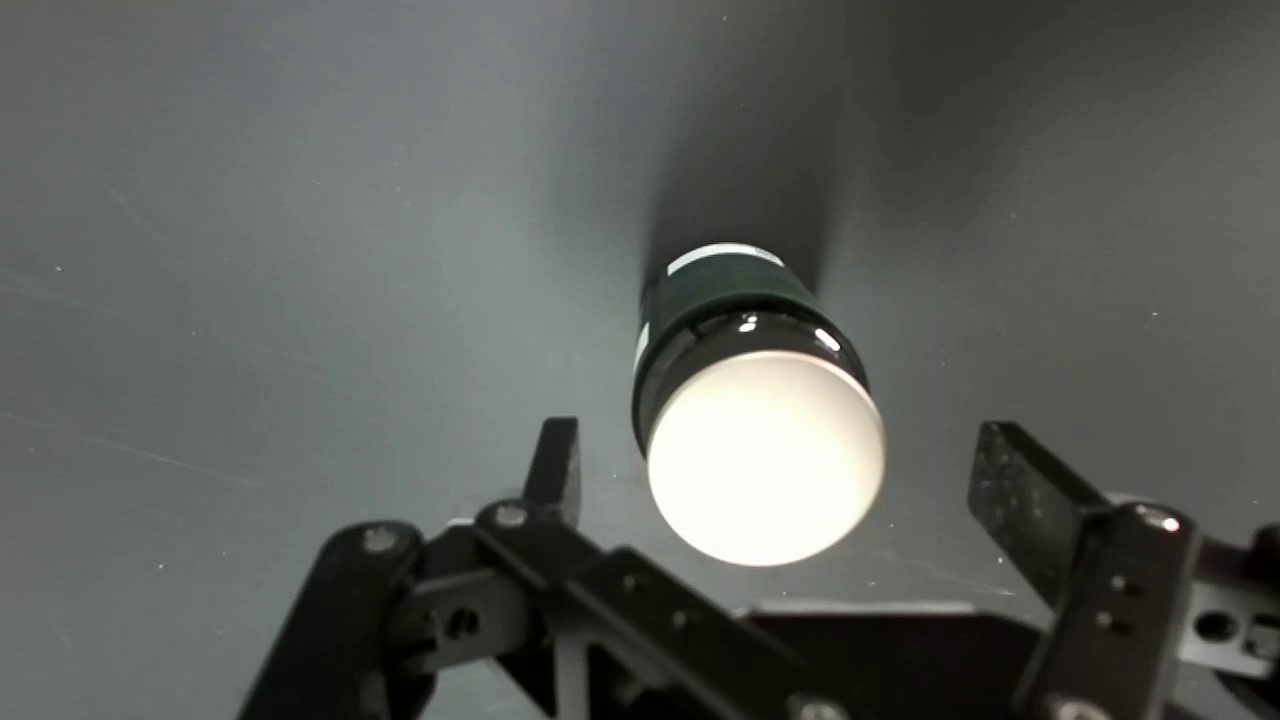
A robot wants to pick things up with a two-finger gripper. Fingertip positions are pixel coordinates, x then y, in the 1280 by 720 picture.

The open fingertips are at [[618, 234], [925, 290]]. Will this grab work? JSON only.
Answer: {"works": false, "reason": "slips"}

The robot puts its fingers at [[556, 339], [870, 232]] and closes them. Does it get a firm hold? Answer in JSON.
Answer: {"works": false, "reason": "slips"}

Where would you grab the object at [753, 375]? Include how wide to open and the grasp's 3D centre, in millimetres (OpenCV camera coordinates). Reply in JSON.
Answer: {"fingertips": [[598, 449], [900, 360]], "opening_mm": 84, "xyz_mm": [27, 12, 198]}

